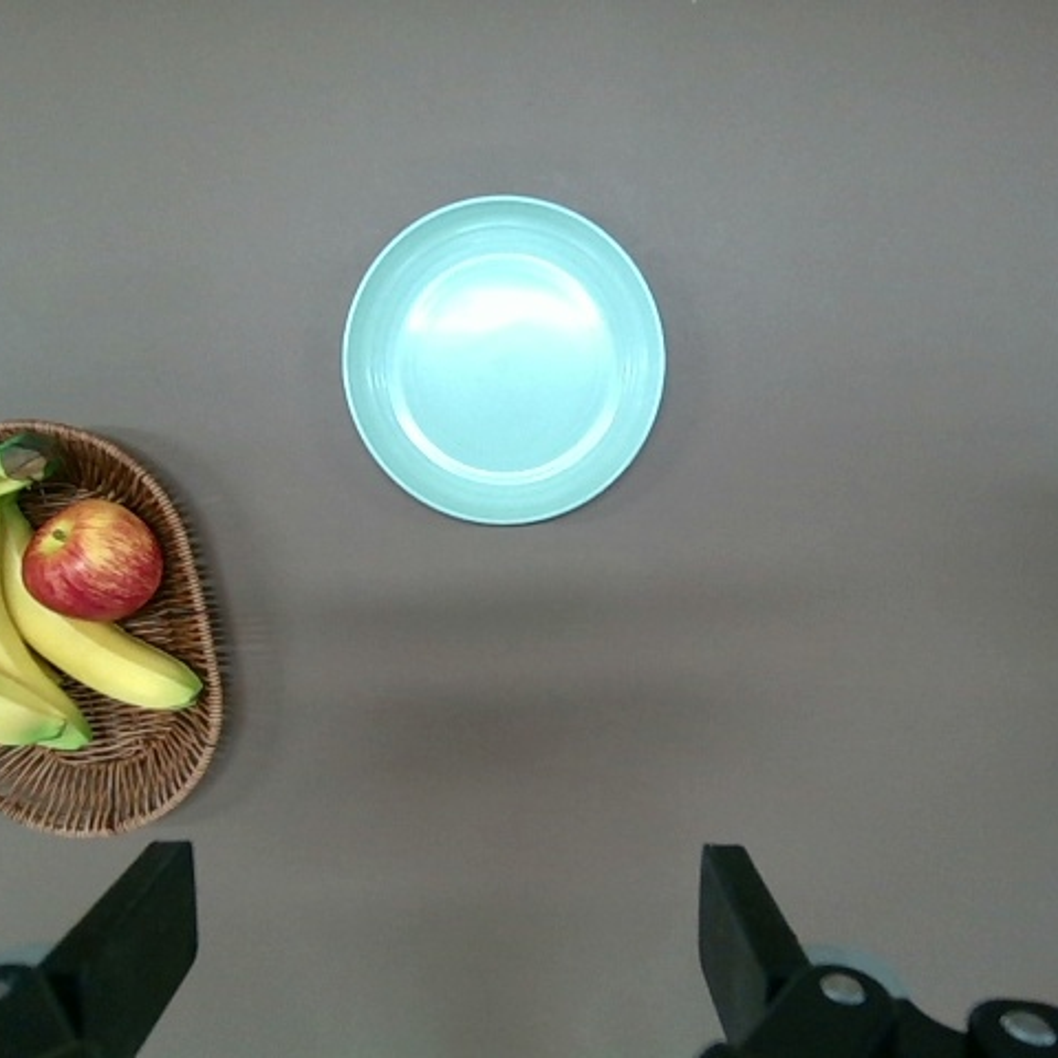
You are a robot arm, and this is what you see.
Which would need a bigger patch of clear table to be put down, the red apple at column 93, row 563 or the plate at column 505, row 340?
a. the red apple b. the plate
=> b
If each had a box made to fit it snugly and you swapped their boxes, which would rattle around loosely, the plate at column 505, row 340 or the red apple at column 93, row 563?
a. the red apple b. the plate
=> a
